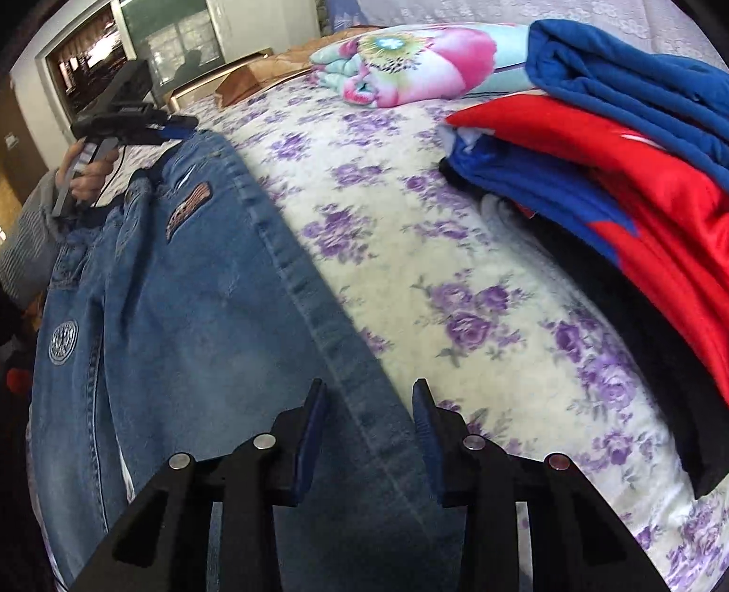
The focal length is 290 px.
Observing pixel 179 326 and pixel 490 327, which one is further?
pixel 179 326

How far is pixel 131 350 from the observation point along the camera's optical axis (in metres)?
0.161

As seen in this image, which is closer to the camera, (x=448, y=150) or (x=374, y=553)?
(x=374, y=553)

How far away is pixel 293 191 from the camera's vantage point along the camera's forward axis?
24.7 cm

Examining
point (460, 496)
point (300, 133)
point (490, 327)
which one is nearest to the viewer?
point (460, 496)

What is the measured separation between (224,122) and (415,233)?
52.9cm

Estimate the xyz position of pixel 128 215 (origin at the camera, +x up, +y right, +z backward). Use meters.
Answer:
(0.092, -0.254, -0.229)

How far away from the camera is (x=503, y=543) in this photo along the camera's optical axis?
0.038 meters

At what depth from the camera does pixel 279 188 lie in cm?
25.5

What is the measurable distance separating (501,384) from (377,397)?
58mm

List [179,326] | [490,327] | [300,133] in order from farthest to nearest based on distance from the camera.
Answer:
[300,133] → [179,326] → [490,327]

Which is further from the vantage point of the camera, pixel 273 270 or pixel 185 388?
pixel 273 270

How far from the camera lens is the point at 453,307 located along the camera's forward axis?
150 mm

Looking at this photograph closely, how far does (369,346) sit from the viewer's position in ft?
0.478

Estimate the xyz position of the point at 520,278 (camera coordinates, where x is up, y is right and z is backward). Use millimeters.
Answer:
(11, 90, -152)

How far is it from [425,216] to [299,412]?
157 millimetres

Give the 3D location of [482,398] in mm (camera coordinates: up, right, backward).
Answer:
(-45, 53, -118)

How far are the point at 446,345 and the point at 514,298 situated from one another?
4.9 cm

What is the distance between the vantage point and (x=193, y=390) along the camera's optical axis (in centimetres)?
14.0

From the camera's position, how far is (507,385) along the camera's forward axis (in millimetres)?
118

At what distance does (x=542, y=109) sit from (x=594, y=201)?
0.060m

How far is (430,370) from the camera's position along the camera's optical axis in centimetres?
13.1

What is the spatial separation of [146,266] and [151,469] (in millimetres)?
167
